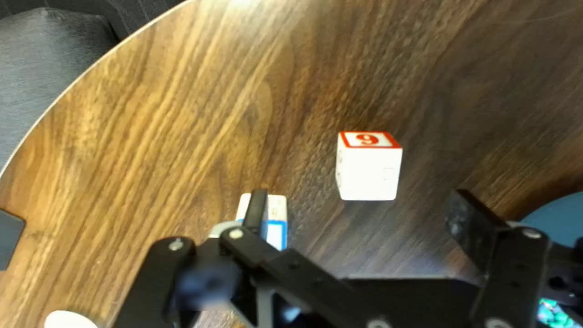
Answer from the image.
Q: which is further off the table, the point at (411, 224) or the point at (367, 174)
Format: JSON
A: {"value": "point at (367, 174)"}
